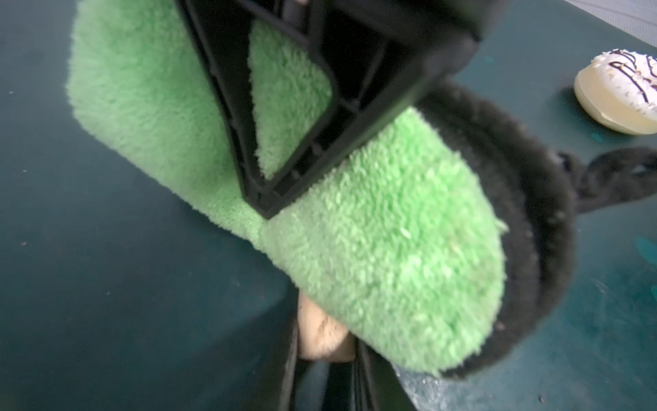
camera range gap the surface at [597, 66] over the surface at [350, 360] (centimeters) ... 10.8
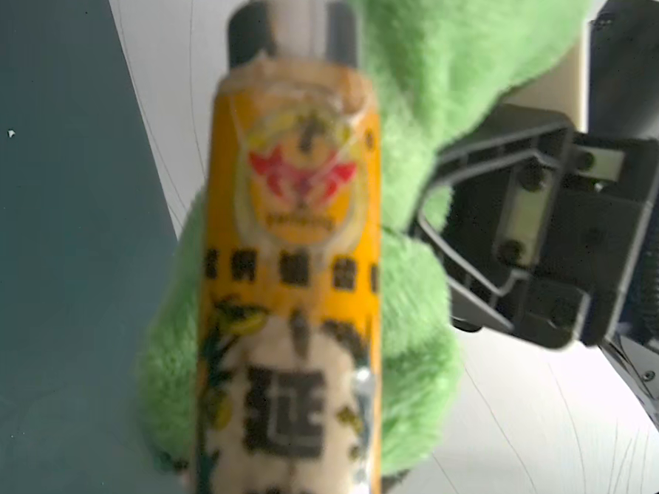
camera range gap the surface at [619, 420] over the surface at [18, 361] (centimeters) ... 48.3
